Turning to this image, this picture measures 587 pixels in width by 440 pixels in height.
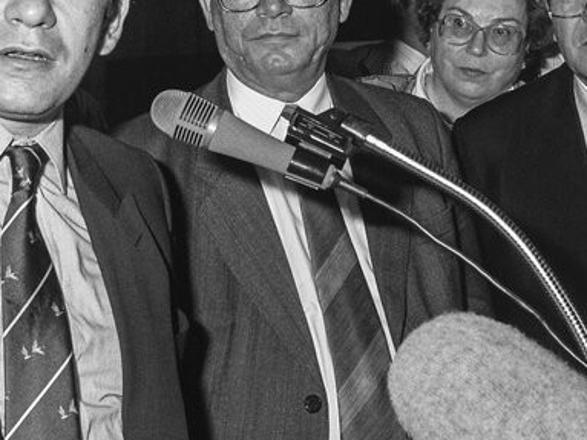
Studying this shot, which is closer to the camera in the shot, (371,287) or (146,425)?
(146,425)

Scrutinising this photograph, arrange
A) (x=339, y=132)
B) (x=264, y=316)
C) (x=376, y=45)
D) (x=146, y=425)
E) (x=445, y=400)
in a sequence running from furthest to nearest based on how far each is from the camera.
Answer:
(x=376, y=45)
(x=264, y=316)
(x=146, y=425)
(x=339, y=132)
(x=445, y=400)

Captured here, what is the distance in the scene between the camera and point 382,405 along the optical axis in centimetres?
212

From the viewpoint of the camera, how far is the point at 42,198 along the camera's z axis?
5.46ft

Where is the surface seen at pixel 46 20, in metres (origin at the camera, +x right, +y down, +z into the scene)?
(-0.35, -0.28, 1.56)

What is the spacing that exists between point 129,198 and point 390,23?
14.4ft

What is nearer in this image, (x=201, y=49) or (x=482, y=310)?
(x=482, y=310)

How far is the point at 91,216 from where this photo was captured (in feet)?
5.53

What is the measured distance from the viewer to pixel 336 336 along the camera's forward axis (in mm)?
2145

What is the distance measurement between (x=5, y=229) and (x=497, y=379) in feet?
2.72

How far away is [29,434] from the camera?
4.75 ft

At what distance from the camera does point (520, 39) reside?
3.18 m

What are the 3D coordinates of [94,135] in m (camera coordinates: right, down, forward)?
(-0.33, -0.14, 1.85)

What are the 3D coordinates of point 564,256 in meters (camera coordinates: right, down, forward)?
(0.57, 0.08, 2.40)

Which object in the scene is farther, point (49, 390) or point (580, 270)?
point (580, 270)

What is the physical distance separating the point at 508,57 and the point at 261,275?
1.33 m

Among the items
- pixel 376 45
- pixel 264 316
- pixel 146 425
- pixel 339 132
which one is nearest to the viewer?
pixel 339 132

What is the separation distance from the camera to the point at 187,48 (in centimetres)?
564

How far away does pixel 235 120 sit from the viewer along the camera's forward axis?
1.29 meters

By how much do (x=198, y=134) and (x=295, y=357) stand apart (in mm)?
880

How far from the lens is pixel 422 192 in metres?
2.44

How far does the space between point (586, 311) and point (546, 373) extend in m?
1.53

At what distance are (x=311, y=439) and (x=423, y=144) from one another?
2.38ft
